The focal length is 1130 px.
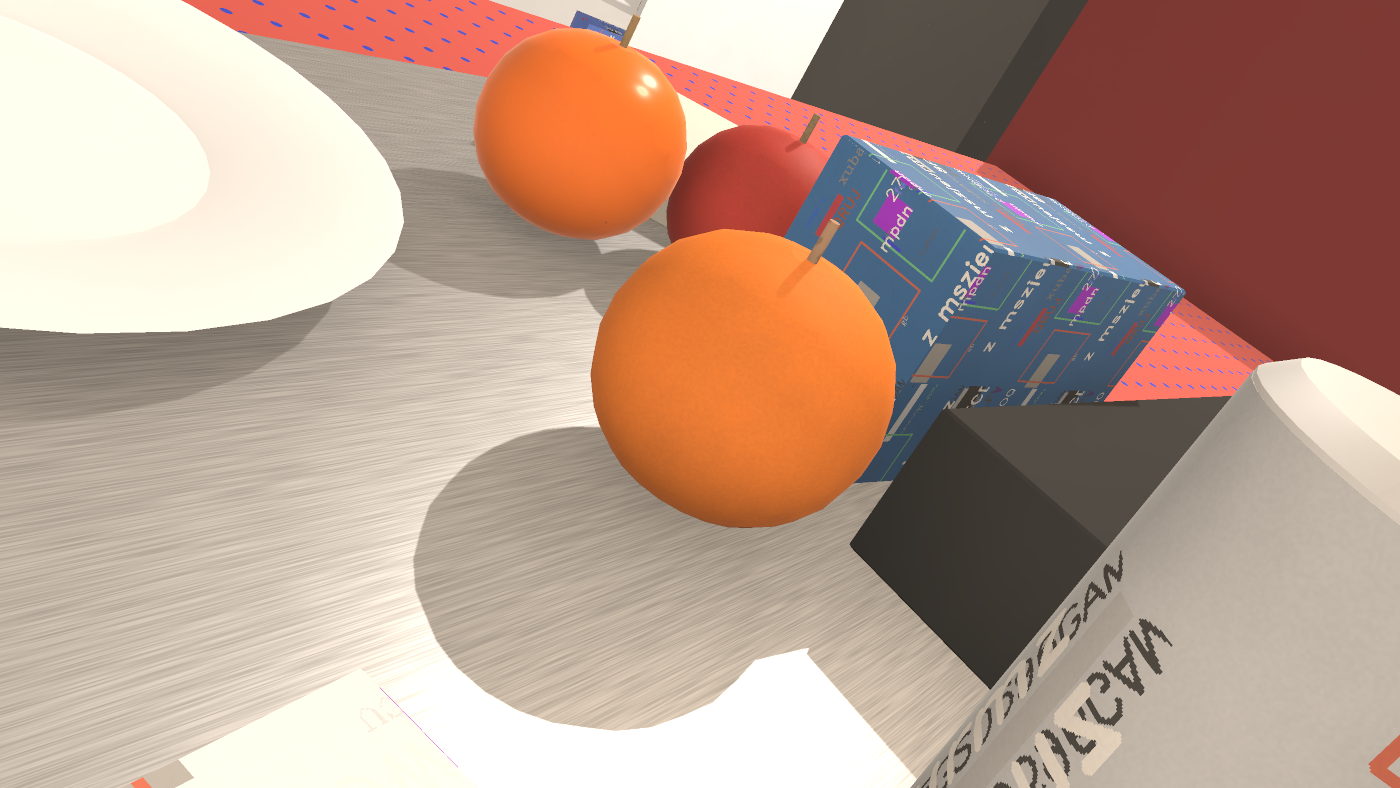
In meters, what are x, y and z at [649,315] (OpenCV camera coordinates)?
(-0.011, -0.017, 0.238)

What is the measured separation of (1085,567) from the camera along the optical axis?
0.25 meters

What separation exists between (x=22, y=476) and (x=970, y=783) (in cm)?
15.7

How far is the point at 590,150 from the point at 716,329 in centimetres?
12.5

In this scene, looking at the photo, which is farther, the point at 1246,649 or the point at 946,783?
the point at 946,783

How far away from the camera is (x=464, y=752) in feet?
0.58

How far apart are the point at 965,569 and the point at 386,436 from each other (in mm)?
137

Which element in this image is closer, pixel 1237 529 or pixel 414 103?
pixel 1237 529

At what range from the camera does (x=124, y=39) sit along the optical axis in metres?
0.32

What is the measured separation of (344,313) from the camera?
268 millimetres

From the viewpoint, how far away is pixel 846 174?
1.039ft

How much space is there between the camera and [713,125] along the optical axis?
0.51 metres

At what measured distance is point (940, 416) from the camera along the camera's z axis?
0.27 m

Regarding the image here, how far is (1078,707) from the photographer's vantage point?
159 mm

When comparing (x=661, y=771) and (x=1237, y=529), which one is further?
(x=661, y=771)

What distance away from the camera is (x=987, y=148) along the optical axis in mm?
2901

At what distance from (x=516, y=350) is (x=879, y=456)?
107 millimetres

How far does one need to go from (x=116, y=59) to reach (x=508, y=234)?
0.12 meters

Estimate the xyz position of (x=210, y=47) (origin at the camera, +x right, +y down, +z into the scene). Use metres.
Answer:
(-0.144, -0.102, 0.331)

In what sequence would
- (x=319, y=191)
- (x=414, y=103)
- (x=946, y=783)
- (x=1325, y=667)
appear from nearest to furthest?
(x=1325, y=667)
(x=946, y=783)
(x=319, y=191)
(x=414, y=103)

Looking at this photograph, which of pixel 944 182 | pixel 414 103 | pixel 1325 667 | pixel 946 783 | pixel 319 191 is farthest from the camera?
pixel 414 103

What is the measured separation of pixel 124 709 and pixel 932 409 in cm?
22.5

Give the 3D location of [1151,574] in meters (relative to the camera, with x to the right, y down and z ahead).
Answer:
(0.062, 0.025, 0.156)
